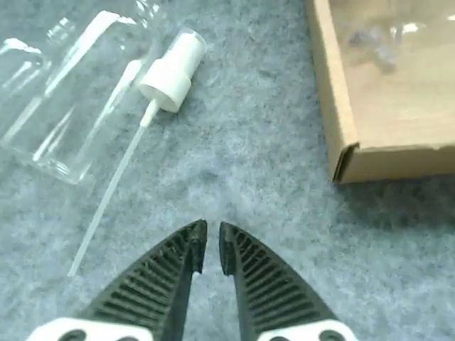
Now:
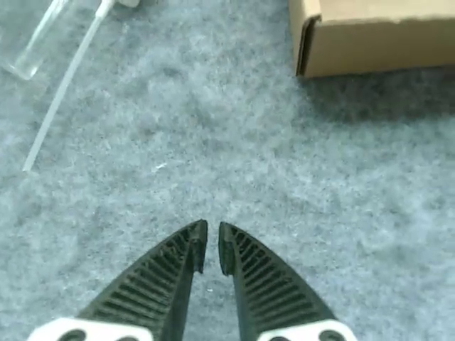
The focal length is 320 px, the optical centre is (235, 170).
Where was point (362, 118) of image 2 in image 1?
[403, 225]
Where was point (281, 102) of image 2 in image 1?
[319, 207]
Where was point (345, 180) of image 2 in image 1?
[390, 293]
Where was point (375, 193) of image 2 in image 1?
[423, 310]
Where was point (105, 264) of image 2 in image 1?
out of view
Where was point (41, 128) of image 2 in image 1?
[86, 230]
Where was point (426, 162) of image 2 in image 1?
out of view
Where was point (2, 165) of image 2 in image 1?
[48, 267]
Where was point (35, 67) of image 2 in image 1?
[84, 170]
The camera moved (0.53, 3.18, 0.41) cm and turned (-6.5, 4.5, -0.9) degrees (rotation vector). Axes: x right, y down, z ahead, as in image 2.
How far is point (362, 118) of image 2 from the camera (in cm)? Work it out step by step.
Match in image 1: (403, 225)
Lens distortion: small
Corrected for the turn = (403, 225) rotated by (6.5, -4.5, 0.9) degrees = (370, 189)
Shift in y = 189 - 118 = 71 px
Pixels from centre = 189 - 170 = 19 px
Depth = (focal length * move down - pixels from centre * move ahead) / shift = (320 * 3.18 - 19 * 0.41) / 71 = (1017.6 - 7.79) / 71 = 1009.81 / 71 = 14.2 cm
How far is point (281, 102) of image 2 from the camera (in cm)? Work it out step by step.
Match in image 1: (319, 207)
Lens distortion: small
Corrected for the turn = (319, 207) rotated by (6.5, -4.5, 0.9) degrees = (292, 171)
Shift in y = 171 - 102 = 69 px
Pixels from centre = 171 - 170 = 1 px
Depth = (focal length * move down - pixels from centre * move ahead) / shift = (320 * 3.18 - 1 * 0.41) / 69 = (1017.6 - 0.41) / 69 = 1017.19 / 69 = 14.7 cm
